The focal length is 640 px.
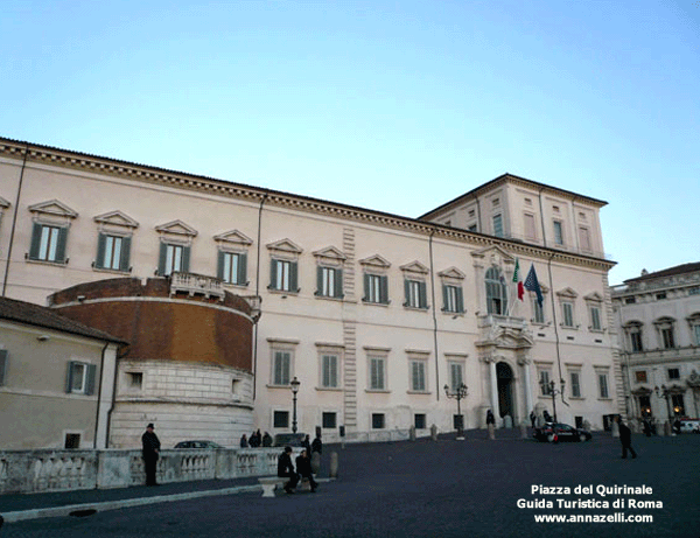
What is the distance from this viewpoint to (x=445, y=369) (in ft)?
132

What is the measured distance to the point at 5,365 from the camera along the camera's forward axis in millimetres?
20562

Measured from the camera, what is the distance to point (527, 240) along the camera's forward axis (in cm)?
4866

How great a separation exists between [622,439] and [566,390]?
23.2 m

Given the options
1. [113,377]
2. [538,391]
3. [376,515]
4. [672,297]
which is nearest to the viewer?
[376,515]

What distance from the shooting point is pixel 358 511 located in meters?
11.7

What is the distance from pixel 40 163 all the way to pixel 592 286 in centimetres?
3949

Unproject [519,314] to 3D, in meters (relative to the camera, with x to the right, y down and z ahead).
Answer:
(11.93, 3.20, 44.72)

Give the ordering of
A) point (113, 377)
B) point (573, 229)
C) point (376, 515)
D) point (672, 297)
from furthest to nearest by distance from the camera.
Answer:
1. point (672, 297)
2. point (573, 229)
3. point (113, 377)
4. point (376, 515)

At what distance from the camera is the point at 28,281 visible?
29250 millimetres

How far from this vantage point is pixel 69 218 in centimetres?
3081

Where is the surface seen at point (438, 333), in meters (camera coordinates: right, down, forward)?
(5.62, 4.09, 40.59)

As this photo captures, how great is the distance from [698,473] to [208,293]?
1857cm

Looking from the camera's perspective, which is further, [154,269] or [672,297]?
[672,297]

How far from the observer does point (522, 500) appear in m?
12.5

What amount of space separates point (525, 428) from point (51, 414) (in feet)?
85.4

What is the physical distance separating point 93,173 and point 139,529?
1001 inches

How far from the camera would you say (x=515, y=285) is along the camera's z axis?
44.6 metres

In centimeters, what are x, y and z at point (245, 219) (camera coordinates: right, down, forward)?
(-585, -275, 3566)

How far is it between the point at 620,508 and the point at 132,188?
2827 centimetres

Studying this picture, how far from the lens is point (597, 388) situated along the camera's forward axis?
47.6m

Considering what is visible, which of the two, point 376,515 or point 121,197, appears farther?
point 121,197

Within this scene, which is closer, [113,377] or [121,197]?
[113,377]
